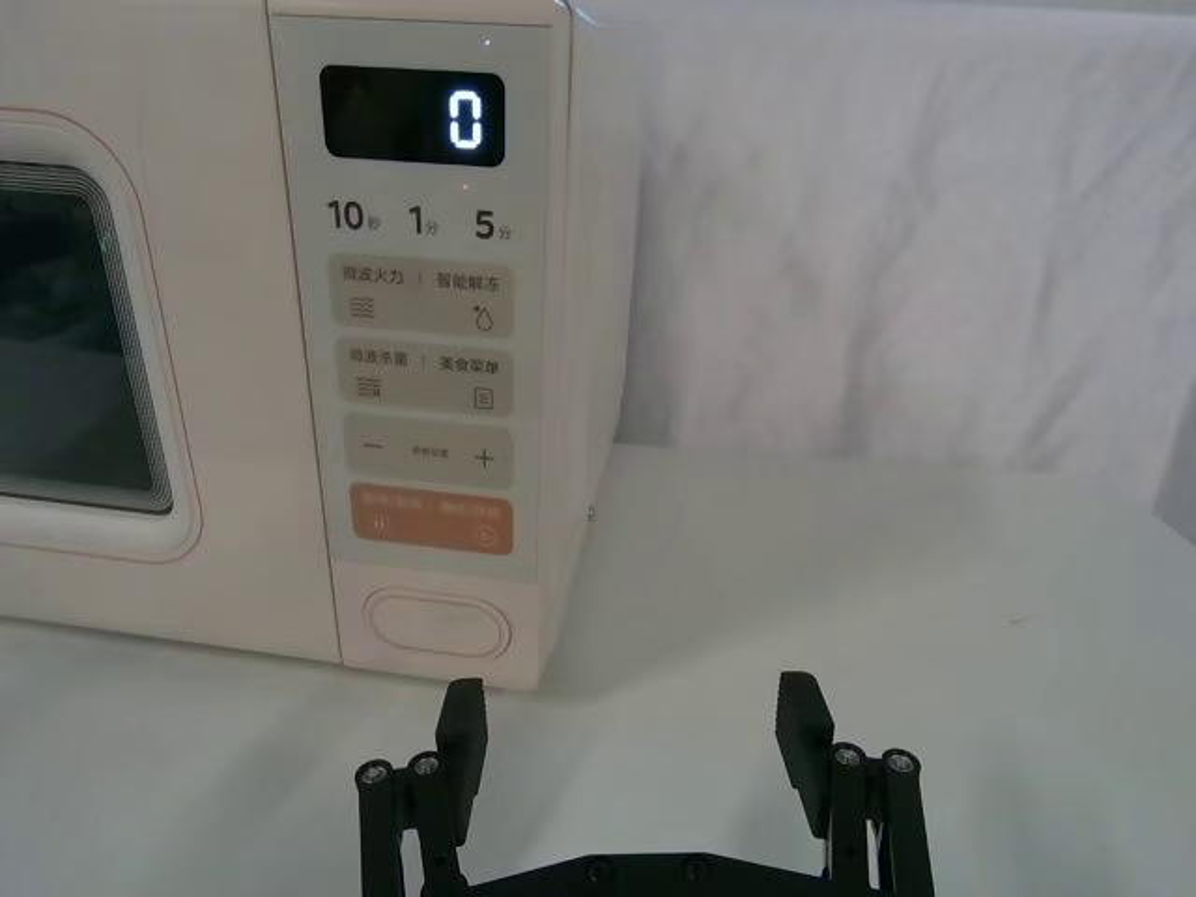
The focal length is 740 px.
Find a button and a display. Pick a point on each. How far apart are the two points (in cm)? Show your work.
Button: pixel (384, 447), depth ≈ 25.0 cm
Display: pixel (384, 113), depth ≈ 20.5 cm
Offset in the image plane ≈ 9.4 cm
Depth offset = 25.0 − 20.5 = 4.5 cm
Total distance = √(offset in the image plane² + depth offset²) = √(9.4² + 4.5²) = 10.4 cm
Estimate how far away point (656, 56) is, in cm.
50.5
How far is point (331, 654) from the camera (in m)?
0.29
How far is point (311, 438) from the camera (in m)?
0.25
